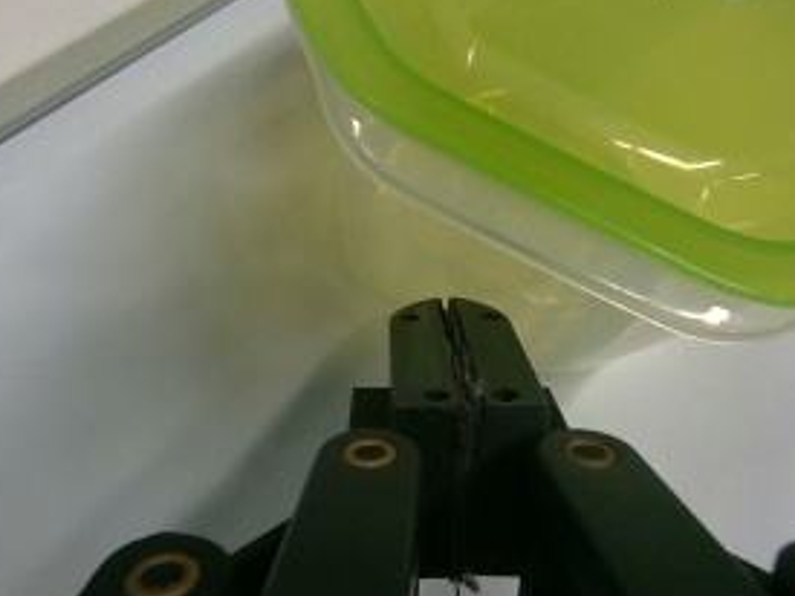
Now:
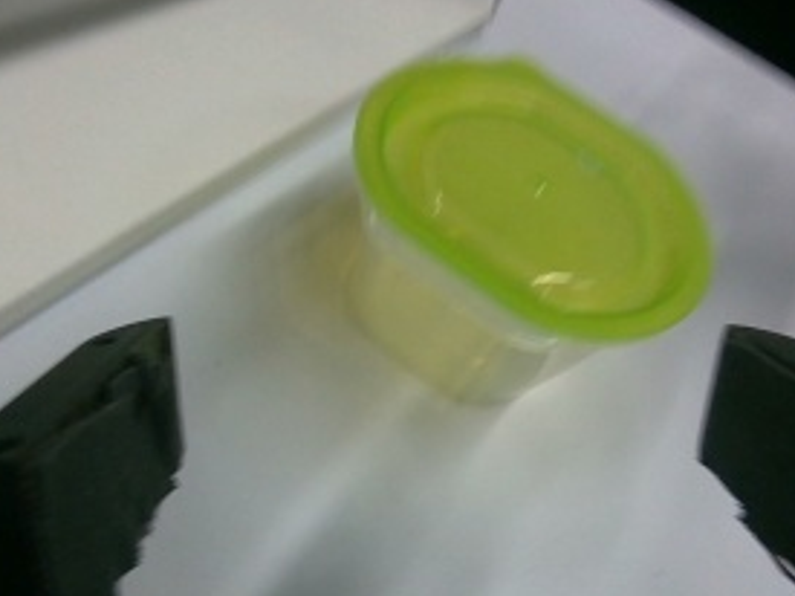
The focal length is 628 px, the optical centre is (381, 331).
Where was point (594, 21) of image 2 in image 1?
out of view
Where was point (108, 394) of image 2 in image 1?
on the gripper
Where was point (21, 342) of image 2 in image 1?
[202, 35]
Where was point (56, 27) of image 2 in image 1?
out of view
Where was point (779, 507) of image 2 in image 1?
on the gripper
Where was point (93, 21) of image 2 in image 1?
out of view
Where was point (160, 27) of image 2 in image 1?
out of view
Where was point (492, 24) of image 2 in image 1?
out of view
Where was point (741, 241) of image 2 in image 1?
out of view
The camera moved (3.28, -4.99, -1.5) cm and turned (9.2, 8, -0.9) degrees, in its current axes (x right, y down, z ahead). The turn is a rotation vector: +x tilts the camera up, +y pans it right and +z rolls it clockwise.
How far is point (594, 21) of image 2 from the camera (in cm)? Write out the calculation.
Match in image 1: out of view, so can't triangulate
Depth by eye: about 39.8 cm
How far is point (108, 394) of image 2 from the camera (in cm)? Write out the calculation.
Match in image 1: it moves with the camera, so can't triangulate
Depth by eye: about 7.5 cm
